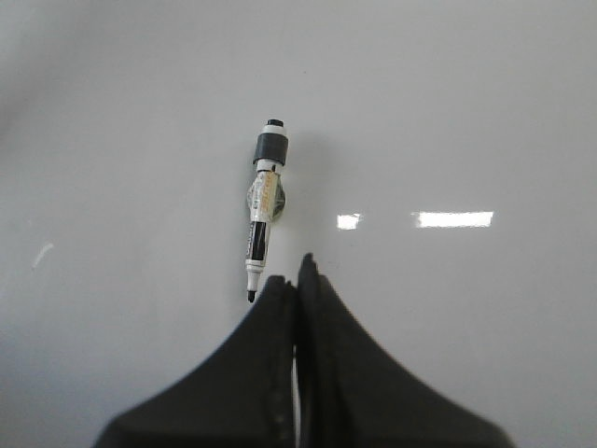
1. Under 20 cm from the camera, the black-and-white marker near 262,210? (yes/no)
No
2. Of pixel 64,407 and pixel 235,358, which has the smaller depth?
pixel 235,358
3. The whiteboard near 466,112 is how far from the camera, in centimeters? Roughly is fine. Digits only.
38
